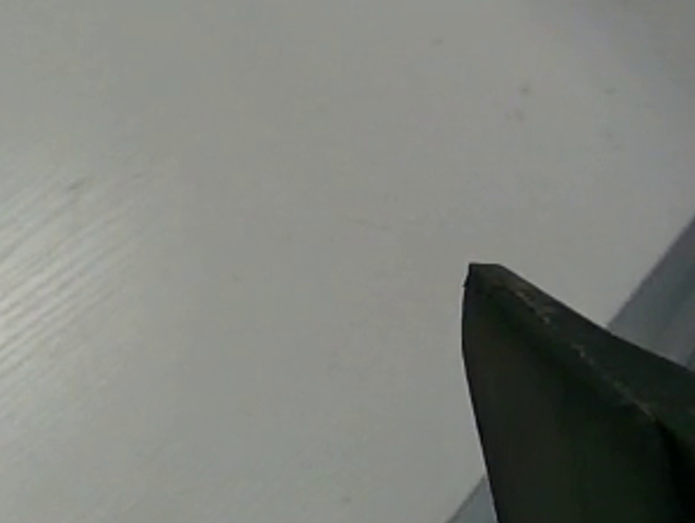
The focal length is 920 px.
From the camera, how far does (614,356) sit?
0.347 feet

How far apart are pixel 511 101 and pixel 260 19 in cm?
13.7

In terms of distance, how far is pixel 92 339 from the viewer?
1.205 ft

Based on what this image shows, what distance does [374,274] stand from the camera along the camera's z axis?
0.42 metres

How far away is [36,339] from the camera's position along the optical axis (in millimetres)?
360

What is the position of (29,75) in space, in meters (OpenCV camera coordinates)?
(-0.142, -0.083, 0.392)

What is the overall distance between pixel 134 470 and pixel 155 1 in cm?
21.7

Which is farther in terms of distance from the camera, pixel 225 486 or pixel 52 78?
pixel 52 78

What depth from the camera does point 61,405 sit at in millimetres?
356

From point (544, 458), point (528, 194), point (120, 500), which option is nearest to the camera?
point (544, 458)

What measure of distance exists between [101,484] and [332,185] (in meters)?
0.17

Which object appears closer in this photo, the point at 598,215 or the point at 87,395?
the point at 87,395

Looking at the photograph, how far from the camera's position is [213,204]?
0.41 metres

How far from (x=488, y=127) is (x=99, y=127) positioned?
195mm

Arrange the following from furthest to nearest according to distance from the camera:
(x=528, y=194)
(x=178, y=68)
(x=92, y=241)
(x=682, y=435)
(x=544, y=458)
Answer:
(x=528, y=194), (x=178, y=68), (x=92, y=241), (x=544, y=458), (x=682, y=435)

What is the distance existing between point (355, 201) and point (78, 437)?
164 millimetres

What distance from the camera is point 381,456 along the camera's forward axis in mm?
396

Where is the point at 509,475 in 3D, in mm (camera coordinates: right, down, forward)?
(21, 28, 128)

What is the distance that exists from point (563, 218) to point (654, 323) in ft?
0.21

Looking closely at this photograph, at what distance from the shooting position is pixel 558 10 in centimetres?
51.1

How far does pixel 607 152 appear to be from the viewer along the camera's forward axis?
1.609 feet

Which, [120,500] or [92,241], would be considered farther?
[92,241]

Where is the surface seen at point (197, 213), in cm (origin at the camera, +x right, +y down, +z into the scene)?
(-6.7, -2.1, 40.0)
